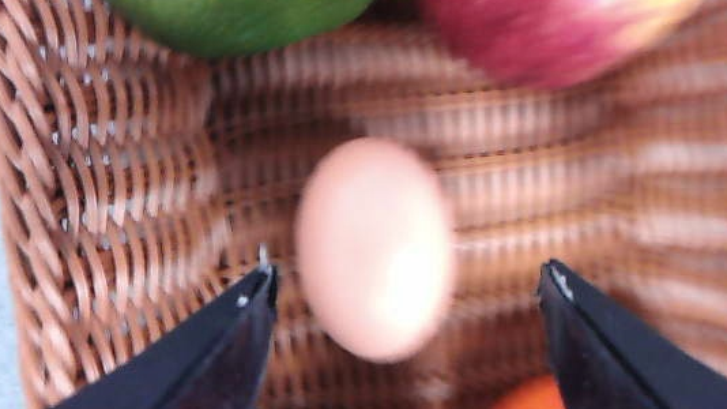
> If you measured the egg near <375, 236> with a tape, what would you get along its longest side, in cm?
6.1 centimetres
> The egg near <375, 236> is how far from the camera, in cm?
16.1 centimetres
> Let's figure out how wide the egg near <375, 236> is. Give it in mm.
43 millimetres
